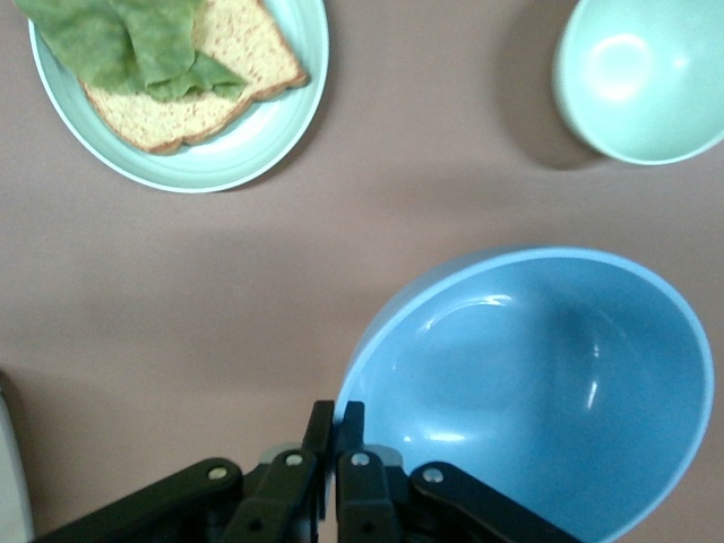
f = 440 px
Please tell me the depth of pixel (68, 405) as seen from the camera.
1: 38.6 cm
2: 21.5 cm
1
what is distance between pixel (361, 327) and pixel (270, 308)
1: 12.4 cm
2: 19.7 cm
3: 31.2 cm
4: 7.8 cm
4
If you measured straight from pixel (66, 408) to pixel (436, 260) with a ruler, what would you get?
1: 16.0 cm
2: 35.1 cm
2
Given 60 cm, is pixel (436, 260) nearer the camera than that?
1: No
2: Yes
2
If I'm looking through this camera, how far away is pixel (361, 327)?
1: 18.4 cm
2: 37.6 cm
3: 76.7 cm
2
